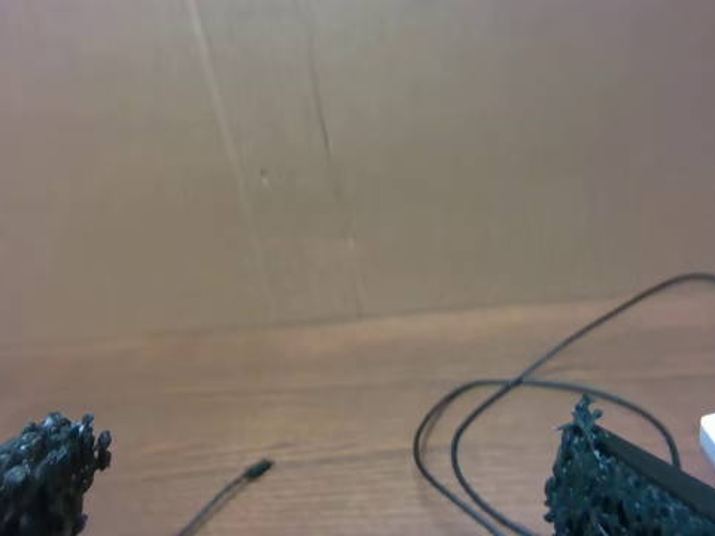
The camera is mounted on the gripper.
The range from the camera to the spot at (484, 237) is 64 cm.
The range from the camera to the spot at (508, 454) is 42 cm.
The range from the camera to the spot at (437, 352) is 59 cm.
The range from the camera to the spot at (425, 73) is 58 cm.
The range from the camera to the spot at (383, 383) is 55 cm.
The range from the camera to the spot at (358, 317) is 71 cm.
